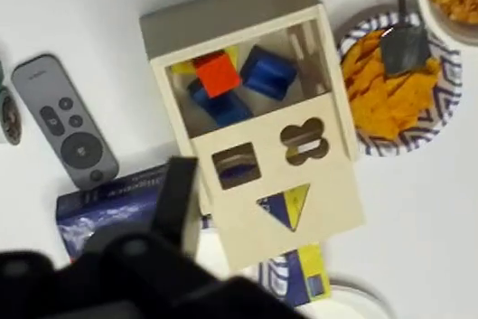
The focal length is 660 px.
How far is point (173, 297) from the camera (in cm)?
9.7
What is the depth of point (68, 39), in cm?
61.0
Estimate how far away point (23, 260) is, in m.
0.11
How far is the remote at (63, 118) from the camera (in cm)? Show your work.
Real size: about 13.9 cm
Edge pixels: (27, 60), (102, 181)
Apparent size = sqrt((102 - 27)^2 + (181 - 60)^2) = 142 px
Depth = focal length * real size / apparent size = 660 * 13.9 / 142 = 64.6 cm
